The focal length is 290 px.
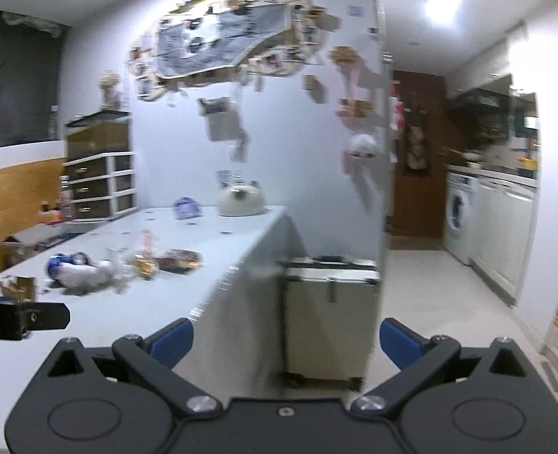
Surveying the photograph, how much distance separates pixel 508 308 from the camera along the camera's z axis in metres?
1.50

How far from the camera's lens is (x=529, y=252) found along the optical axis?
1289 millimetres

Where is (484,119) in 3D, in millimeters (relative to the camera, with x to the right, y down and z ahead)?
(2182, -1205, 2375)

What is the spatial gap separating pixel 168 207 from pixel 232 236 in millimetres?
654

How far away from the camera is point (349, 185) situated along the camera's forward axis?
1116mm

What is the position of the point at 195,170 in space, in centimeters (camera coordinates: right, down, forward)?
(-36.9, -25.1, 123.1)

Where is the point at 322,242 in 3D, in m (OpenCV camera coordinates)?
(0.180, 0.063, 1.189)

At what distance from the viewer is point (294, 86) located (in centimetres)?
106.4

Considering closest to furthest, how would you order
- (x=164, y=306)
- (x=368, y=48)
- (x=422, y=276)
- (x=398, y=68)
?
(x=164, y=306) → (x=368, y=48) → (x=422, y=276) → (x=398, y=68)

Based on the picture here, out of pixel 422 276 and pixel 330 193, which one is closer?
pixel 330 193

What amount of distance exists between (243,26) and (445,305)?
2.00 meters

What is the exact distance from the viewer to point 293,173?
115.1 cm

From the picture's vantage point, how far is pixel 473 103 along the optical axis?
6.975 ft

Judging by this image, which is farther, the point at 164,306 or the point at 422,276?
the point at 422,276

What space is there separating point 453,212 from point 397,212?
0.66 m

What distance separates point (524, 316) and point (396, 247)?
168.0 cm

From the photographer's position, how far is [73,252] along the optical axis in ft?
2.29

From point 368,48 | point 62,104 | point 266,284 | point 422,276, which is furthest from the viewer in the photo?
point 422,276

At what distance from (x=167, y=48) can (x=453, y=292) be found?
7.800 ft

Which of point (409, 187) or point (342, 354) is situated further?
point (409, 187)

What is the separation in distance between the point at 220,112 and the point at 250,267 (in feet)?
2.50

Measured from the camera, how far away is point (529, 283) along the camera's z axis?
1.25 meters

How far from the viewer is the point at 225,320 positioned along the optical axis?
48.8 cm
